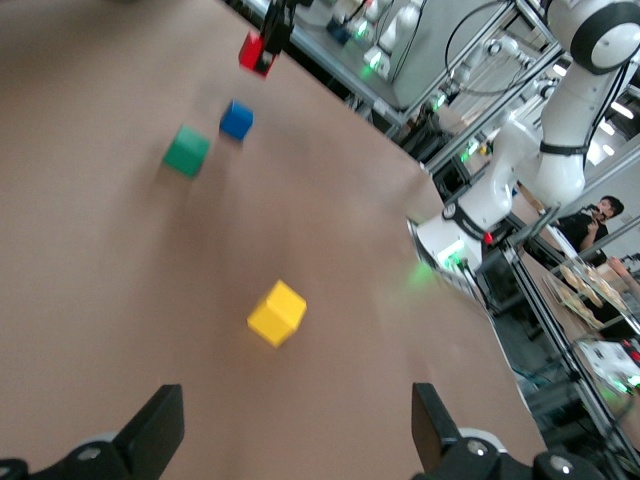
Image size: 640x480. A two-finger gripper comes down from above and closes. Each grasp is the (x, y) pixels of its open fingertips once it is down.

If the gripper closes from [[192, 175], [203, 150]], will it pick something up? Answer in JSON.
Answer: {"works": true}

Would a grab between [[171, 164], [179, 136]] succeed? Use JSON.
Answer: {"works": true}

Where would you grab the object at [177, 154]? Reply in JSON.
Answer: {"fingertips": [[163, 143], [205, 166]]}

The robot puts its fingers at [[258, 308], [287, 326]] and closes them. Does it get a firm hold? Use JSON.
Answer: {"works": false, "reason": "too_narrow"}

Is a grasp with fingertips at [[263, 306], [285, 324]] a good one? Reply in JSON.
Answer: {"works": false, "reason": "too_narrow"}

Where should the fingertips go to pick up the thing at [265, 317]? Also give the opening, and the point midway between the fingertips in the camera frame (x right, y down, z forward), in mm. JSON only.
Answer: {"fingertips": [[253, 298], [295, 332]], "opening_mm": 73, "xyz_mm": [-65, 95, 516]}

